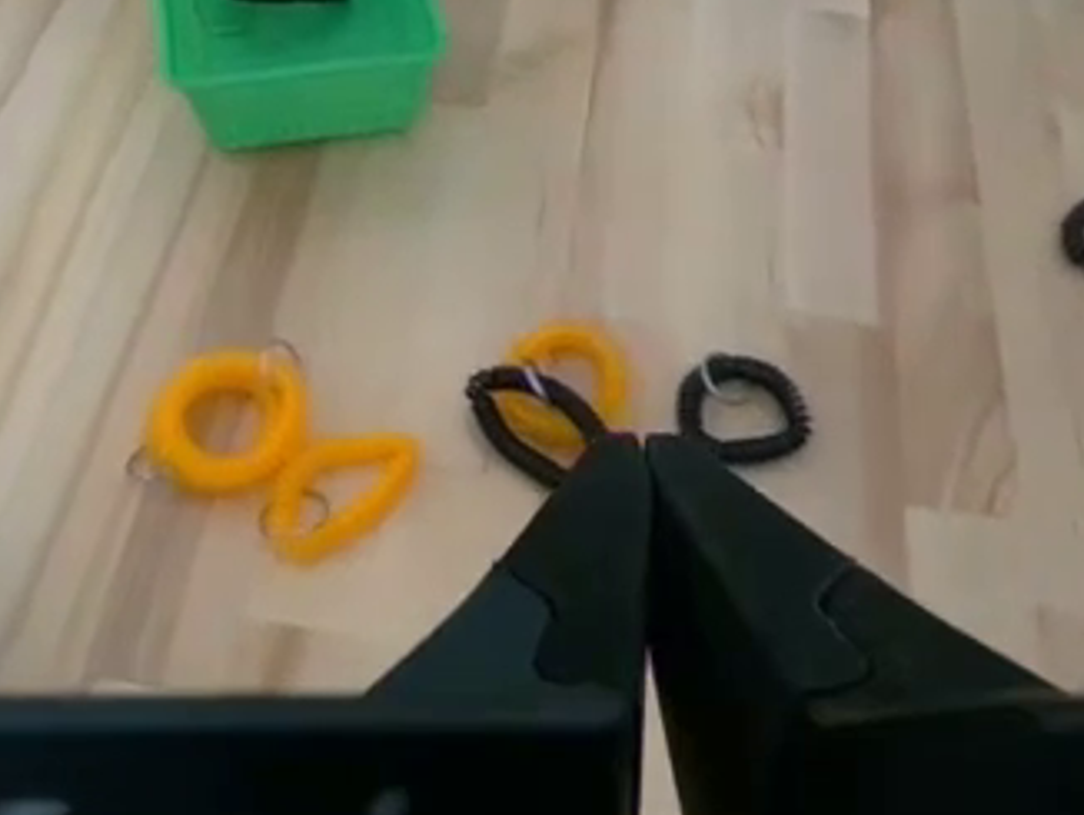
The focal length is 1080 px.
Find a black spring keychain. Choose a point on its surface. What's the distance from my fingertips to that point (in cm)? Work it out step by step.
Where the fingertips would meet: at (647, 490), depth ~ 11.0 cm
Black spring keychain: at (726, 370), depth ~ 42.8 cm
Ahead = object depth - fingertip depth = 42.8 - 11.0 = 31.8 cm
Right of the fingertips ~ 6.1 cm
Down from the fingertips ~ 0.8 cm
Distance = sqrt(ahead**2 + right**2 + down**2) = sqrt(31.8**2 + 6.1**2 + 0.8**2) = 32.4 cm
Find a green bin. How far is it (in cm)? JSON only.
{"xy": [314, 71], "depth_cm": 43.1}
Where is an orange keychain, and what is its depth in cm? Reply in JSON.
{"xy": [563, 340], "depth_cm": 42.8}
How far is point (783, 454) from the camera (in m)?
0.41
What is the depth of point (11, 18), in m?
0.50
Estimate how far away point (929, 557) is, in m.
0.40
